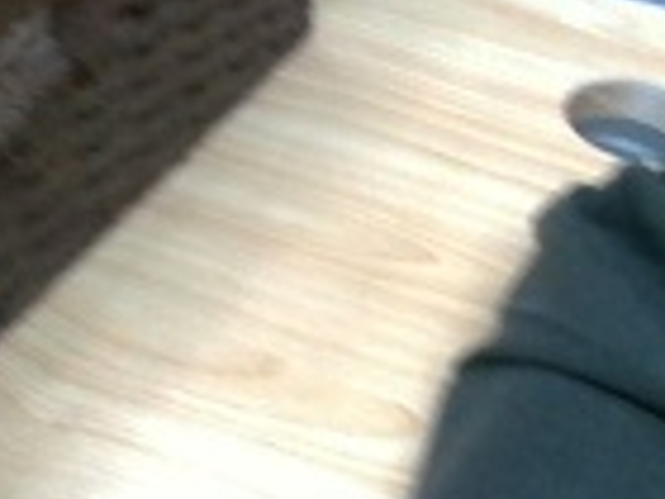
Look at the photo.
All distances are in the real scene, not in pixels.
Work out how far the spot at pixel column 358, row 239 is from the spot at pixel column 501, row 235.
Answer:
~4.6 cm.
What's the as-the-crow-flies distance from the spot at pixel column 254, row 363 to the spot at pixel column 197, row 83?
Answer:
~10.2 cm.
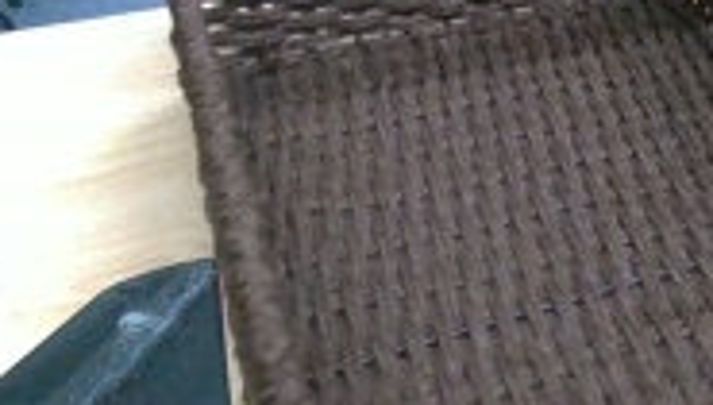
Work out how far the spot at pixel column 460, row 59 is from the spot at pixel column 63, row 187.
Answer:
~18.7 cm.
What's the as-the-crow-flies distance from the spot at pixel column 402, row 102 to the spot at pixel column 59, row 9?
Answer:
~153.8 cm.
